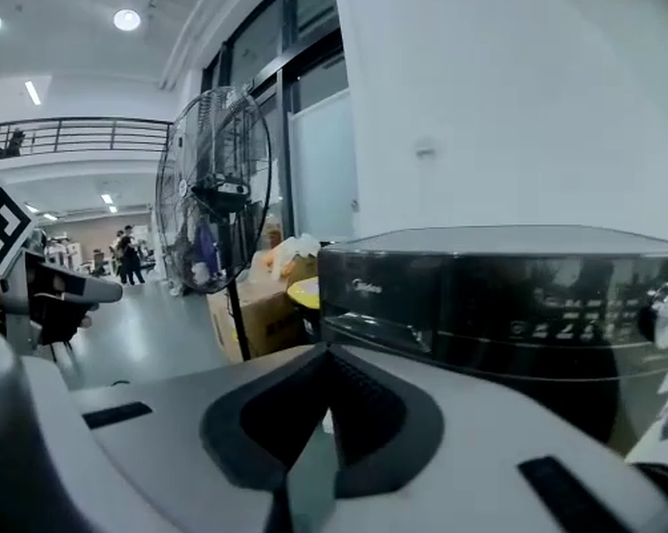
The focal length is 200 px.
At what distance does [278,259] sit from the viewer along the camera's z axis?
1.35 m

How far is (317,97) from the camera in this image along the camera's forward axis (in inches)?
60.12

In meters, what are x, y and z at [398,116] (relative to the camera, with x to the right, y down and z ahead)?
(0.337, -0.764, 0.845)

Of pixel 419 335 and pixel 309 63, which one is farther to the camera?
pixel 309 63

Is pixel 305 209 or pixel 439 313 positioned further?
pixel 305 209

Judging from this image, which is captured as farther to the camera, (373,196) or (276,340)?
(276,340)

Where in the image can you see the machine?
(526, 303)

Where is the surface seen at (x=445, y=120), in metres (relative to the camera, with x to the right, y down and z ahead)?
(0.523, -0.668, 0.725)

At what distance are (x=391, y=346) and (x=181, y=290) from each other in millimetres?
3491

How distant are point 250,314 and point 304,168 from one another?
1361mm

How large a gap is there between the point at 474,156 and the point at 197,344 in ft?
7.34

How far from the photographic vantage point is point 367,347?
0.30 meters

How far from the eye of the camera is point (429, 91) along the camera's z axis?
2.352 feet

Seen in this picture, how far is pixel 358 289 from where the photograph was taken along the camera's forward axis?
0.985ft

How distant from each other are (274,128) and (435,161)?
179.8 cm

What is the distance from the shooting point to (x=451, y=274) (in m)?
0.21

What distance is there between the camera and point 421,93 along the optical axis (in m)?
0.74

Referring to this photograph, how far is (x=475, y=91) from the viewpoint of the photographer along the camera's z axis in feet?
1.96
